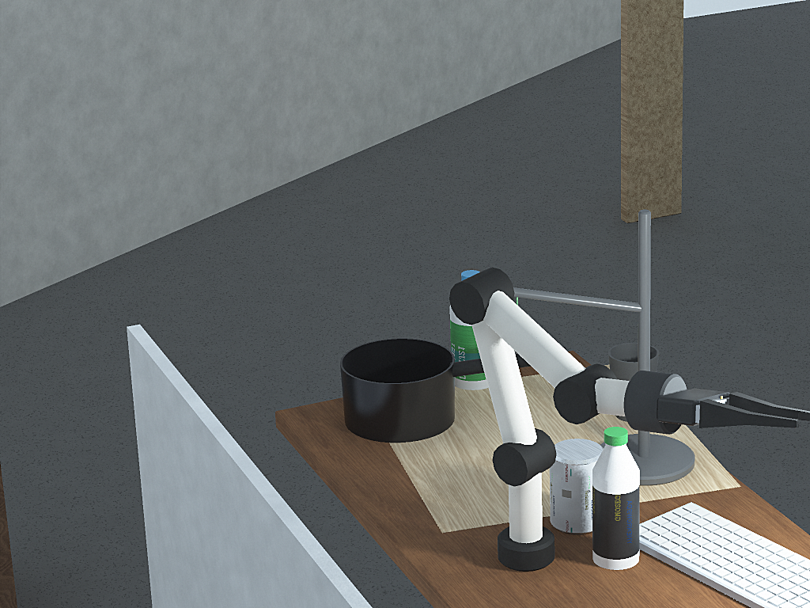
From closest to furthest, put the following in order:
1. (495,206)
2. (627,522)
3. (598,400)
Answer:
1. (598,400)
2. (627,522)
3. (495,206)

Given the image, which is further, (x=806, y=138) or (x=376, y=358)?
(x=806, y=138)

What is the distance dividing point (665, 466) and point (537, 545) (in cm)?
32.2

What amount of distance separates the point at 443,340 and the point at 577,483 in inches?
102.29

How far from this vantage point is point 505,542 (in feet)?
9.276

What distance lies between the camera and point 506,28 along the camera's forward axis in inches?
292.26

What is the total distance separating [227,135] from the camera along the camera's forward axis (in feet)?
20.936

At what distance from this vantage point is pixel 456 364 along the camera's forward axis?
3216 mm

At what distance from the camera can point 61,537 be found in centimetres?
456.9

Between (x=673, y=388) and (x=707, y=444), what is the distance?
91.26 inches

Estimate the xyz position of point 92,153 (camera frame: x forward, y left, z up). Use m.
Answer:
(5.949, 0.851, 0.408)

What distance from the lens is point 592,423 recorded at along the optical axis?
127.26 inches

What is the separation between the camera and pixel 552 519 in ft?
9.601

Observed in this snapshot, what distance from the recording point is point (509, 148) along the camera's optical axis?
22.570ft

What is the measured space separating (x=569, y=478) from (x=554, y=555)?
102 millimetres

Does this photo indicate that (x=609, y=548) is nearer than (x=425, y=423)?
Yes

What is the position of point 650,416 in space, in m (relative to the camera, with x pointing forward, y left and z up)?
(2.570, -0.289, -0.132)
